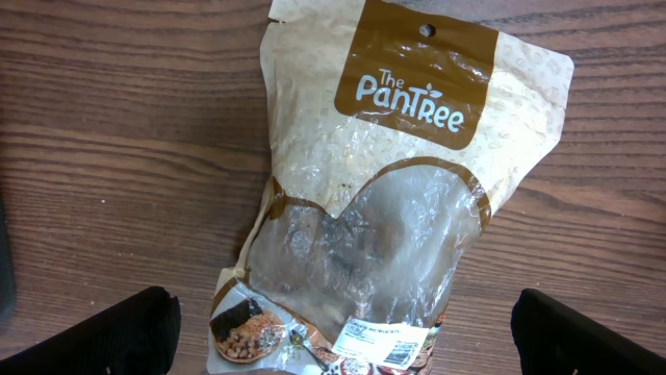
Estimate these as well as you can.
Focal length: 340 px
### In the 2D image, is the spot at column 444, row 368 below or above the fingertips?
below

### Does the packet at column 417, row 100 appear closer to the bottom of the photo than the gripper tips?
no

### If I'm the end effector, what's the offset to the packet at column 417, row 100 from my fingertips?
right by 4.1 centimetres, up by 3.8 centimetres, forward by 9.4 centimetres

